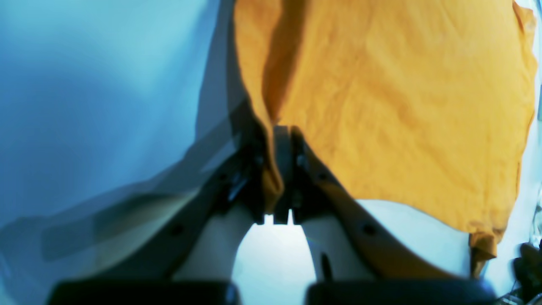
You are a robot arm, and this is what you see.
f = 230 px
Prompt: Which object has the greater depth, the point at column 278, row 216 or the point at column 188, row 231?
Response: the point at column 278, row 216

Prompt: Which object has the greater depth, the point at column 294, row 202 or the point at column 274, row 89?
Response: the point at column 274, row 89

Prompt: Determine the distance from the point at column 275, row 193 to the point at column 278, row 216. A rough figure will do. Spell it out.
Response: one centimetre

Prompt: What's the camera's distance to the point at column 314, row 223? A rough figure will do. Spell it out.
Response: eight centimetres

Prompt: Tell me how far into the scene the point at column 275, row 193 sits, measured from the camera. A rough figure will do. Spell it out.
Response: ten centimetres

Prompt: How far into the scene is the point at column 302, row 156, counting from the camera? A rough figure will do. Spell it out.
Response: ten centimetres

